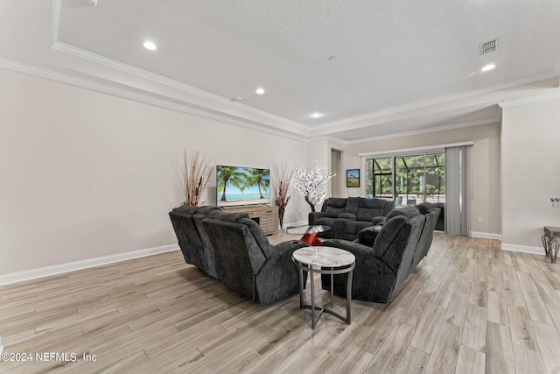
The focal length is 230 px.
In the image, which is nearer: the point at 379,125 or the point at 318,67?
the point at 318,67

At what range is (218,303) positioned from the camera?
2.50m

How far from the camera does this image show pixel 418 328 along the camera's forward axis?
2031 millimetres

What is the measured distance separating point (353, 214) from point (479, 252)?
2.45 metres

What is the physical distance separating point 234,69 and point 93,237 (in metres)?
3.51

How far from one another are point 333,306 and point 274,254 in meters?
0.83

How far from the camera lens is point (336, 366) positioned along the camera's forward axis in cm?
160

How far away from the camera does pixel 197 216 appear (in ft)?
9.48

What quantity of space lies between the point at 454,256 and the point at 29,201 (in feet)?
22.2

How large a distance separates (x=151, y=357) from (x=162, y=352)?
7 cm

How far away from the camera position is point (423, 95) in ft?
16.1

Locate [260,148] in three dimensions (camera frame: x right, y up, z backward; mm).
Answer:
(-541, 1058, -6363)

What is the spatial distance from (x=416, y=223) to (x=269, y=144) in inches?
189

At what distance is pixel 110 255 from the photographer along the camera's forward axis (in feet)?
12.6

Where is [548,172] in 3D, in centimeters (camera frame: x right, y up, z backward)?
(479, 25, -414)

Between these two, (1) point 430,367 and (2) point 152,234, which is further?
(2) point 152,234

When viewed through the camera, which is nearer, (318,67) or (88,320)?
(88,320)

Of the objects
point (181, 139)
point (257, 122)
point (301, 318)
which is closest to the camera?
point (301, 318)

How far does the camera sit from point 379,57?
345 centimetres

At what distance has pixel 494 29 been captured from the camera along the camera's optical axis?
9.25 feet

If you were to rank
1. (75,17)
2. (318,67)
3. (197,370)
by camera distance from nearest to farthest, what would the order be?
(197,370) < (75,17) < (318,67)

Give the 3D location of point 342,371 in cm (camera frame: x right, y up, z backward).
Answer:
(42, -124, -156)

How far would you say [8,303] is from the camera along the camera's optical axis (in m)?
2.51
